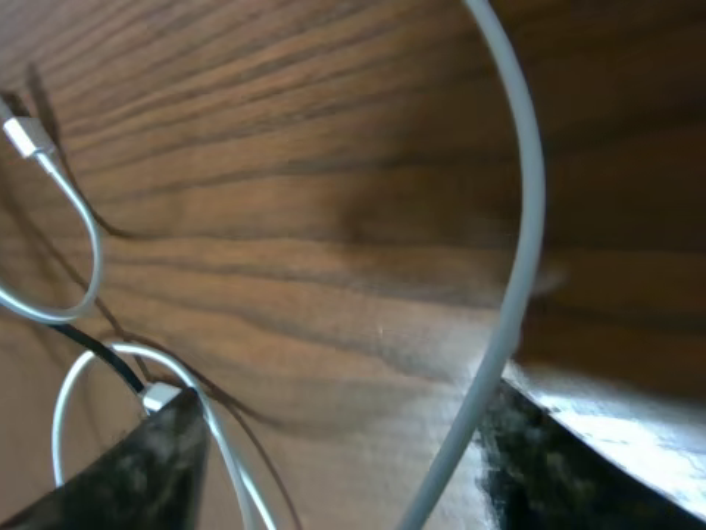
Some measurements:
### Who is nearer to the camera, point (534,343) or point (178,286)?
Point (534,343).

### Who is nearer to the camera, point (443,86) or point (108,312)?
Point (443,86).

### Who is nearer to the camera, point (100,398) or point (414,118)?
Point (414,118).

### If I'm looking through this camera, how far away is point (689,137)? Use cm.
About 8 centimetres.

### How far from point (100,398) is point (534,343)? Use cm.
About 20 centimetres.

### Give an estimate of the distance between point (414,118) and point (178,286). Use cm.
About 10 centimetres.

